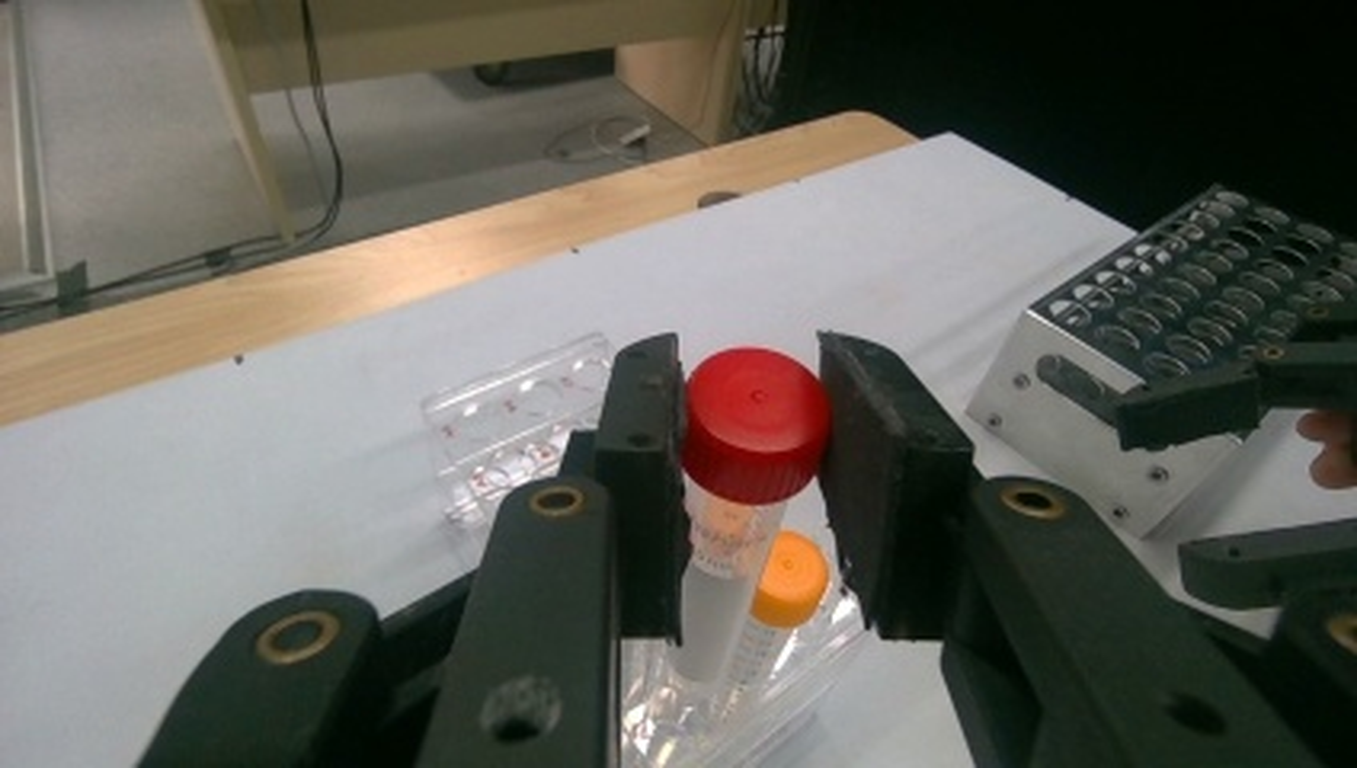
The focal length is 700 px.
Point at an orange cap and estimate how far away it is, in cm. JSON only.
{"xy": [795, 584], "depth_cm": 16.0}
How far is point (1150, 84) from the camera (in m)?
0.89
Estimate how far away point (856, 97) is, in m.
1.34
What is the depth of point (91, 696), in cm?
23.7
